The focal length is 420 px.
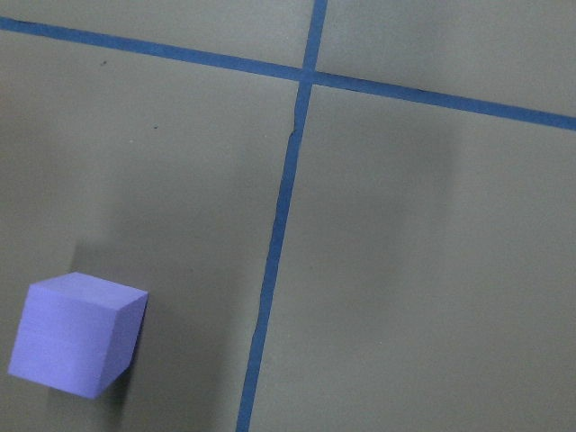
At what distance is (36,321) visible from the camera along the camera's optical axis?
0.267m

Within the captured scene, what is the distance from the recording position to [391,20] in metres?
0.320

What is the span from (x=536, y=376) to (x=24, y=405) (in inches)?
15.80

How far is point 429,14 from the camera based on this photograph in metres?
0.319

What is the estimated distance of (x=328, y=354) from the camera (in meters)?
0.323

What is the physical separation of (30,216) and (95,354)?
0.437 feet

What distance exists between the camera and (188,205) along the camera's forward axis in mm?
324

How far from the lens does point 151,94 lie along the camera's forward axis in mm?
324

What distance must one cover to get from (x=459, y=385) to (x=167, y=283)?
0.785 feet

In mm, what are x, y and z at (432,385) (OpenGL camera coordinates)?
(111, -132, -322)

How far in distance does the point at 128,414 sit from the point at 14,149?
0.742ft

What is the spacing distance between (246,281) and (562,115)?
0.904 feet

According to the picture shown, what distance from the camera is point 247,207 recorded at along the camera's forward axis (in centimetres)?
32.3

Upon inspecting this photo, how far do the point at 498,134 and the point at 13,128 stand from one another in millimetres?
378

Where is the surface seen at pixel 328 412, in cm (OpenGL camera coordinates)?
(3.0, -15.4, -32.3)

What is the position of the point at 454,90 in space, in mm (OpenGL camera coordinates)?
(127, 96, -320)

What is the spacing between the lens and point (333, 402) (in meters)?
0.323

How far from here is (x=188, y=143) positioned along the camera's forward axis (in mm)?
324
